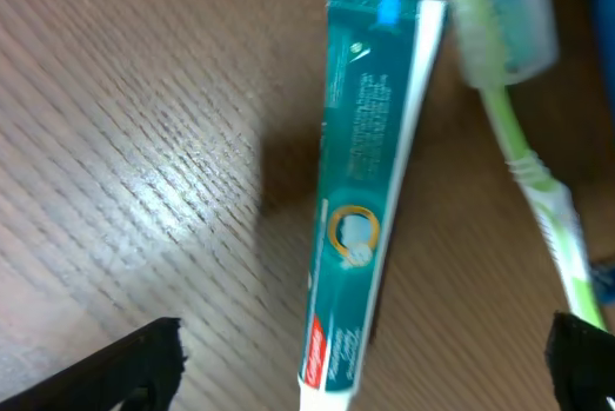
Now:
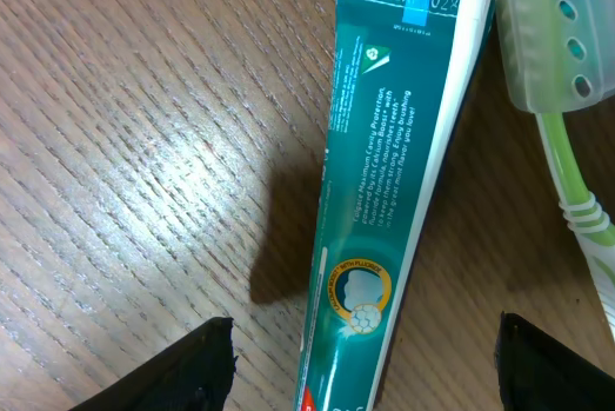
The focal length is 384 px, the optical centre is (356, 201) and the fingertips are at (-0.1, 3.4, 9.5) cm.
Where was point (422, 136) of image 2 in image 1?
[397, 108]
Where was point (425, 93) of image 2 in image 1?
[397, 76]
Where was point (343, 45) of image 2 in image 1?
[334, 42]
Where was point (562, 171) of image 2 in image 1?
[506, 133]
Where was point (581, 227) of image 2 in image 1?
[524, 178]
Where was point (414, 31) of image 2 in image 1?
[387, 30]
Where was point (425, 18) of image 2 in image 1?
[394, 20]
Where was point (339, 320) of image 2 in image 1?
[339, 256]
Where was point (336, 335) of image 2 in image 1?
[337, 268]
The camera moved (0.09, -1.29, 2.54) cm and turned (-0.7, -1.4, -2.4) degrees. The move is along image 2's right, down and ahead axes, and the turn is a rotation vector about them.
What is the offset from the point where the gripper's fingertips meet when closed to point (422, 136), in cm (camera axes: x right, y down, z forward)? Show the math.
In image 1: (397, 108)
Lens distortion: small
With the camera's turn undone = (397, 108) rotated by (0.7, 1.4, 2.4) degrees = (411, 105)
Shift in y = 105 - 136 = -31 px
Pixels from centre = 105 - 201 = -96 px
Depth = (focal length × move down - pixels from centre × move ahead) / shift = (384 × (-1.29) - (-96) × 2.54) / (-31) = (-495.36 - (-243.84)) / (-31) = -251.52 / (-31) = 8.1 cm
Right of the camera = (x - centre x) × depth / focal length = (422 - 356) × 8.1 / 384 = 1.4 cm
Down from the camera = (y - centre y) × depth / focal length = (136 - 201) × 8.1 / 384 = -1.4 cm
From the fingertips = (right, down, depth) - fingertips = (1.4, -1.4, 8.1) - (-0.1, 3.4, 9.5) = (1.5, -4.8, -1.4) cm
Between the fingers? no
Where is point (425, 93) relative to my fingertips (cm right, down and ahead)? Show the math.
In image 1: (397, 76)
Lens distortion: small
With the camera's turn undone = (397, 76) rotated by (0.7, 1.4, 2.4) degrees = (412, 72)
Shift in y = 72 - 93 = -21 px
Pixels from centre = 72 - 201 = -129 px
Depth = (focal length × move down - pixels from centre × move ahead) / shift = (384 × (-1.29) - (-129) × 2.54) / (-21) = (-495.36 - (-327.66)) / (-21) = -167.7 / (-21) = 8.0 cm
Right of the camera = (x - centre x) × depth / focal length = (425 - 356) × 8.0 / 384 = 1.4 cm
Down from the camera = (y - centre y) × depth / focal length = (93 - 201) × 8.0 / 384 = -2.2 cm
From the fingertips = (right, down, depth) - fingertips = (1.4, -2.2, 8.0) - (-0.1, 3.4, 9.5) = (1.5, -5.6, -1.5) cm
Between the fingers? no
